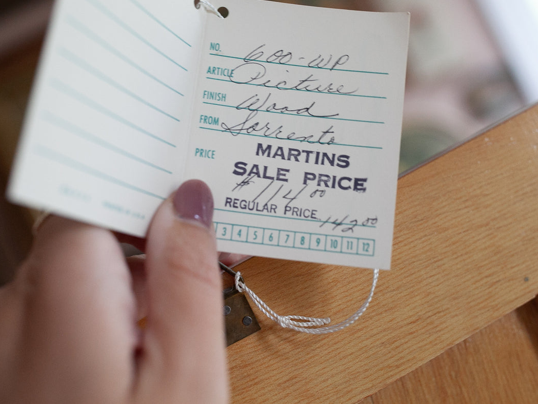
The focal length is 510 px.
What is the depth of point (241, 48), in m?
0.130
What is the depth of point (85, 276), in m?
0.103
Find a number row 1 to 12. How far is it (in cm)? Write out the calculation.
Position in the image: (295, 238)
Endpoints: (216, 231), (372, 247)
Size in pixels = √((372 - 216)² + (247 - 231)²) = 157 px
Actual size ≈ 3.8 cm
Depth = focal length · actual size / size in pixels = 510 · 3.8 / 157 = 12.3 cm
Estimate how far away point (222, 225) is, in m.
0.124
